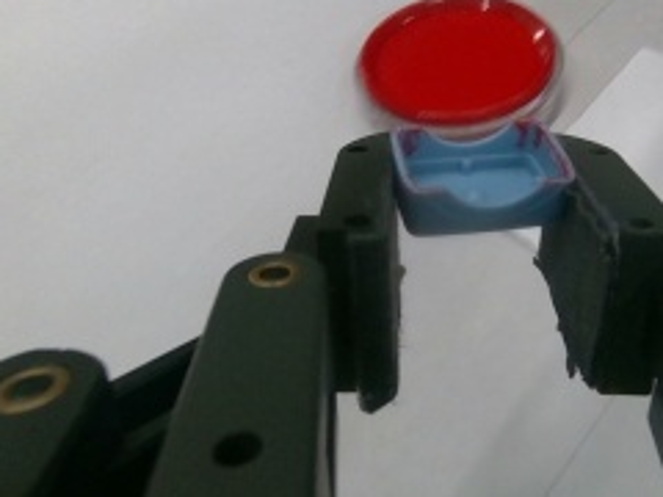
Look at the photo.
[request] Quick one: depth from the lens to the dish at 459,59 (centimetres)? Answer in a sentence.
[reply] The distance from the camera to the dish at 459,59 is 22.2 centimetres.
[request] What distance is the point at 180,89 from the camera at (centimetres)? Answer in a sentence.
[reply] From the lens, the point at 180,89 is about 26.9 centimetres away.
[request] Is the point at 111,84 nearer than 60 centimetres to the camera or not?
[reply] Yes
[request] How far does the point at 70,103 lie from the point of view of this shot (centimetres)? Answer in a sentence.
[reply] From the viewpoint of this photo, the point at 70,103 is 28.0 centimetres away.
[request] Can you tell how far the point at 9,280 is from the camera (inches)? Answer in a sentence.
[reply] From the viewpoint of this photo, the point at 9,280 is 8.9 inches away.
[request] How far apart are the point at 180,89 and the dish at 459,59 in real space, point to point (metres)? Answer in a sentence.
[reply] Measured in 3D, the distance from the point at 180,89 to the dish at 459,59 is 0.122 metres.
